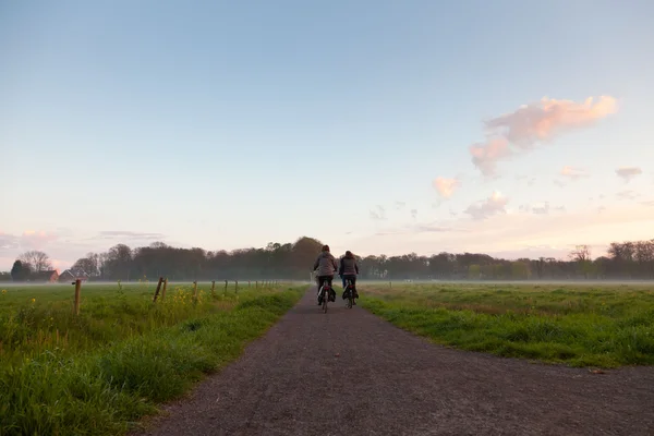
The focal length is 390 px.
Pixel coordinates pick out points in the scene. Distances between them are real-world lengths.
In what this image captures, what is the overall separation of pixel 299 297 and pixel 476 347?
24560 millimetres

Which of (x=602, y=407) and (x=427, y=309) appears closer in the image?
(x=602, y=407)

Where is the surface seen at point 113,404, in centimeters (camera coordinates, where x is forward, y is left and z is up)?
(402, 218, -191)

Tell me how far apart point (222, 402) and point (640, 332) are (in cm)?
818

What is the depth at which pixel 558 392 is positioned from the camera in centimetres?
496

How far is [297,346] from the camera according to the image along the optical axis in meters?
8.67

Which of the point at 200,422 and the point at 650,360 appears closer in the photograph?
the point at 200,422

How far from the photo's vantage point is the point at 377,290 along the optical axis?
46219mm

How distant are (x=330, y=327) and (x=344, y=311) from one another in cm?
596

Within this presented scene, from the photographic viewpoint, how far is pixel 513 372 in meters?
6.17

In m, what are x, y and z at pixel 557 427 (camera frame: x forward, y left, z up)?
(3.70, -2.17, -1.98)

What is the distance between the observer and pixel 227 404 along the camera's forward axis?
180 inches

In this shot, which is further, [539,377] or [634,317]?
[634,317]

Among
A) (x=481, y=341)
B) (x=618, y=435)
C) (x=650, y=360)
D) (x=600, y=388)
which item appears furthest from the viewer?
(x=481, y=341)

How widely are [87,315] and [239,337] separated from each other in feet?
17.5

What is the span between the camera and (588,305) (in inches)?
753

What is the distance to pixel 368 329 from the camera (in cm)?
1144

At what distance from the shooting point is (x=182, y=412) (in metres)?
4.32

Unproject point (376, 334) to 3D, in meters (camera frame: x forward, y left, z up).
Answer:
(10.55, -1.33, -3.12)

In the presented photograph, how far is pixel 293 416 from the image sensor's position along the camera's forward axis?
408 centimetres

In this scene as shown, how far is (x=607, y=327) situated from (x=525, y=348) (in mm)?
3208

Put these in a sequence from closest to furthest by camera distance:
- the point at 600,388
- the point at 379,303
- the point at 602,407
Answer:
the point at 602,407
the point at 600,388
the point at 379,303

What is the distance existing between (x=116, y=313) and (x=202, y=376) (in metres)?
9.32
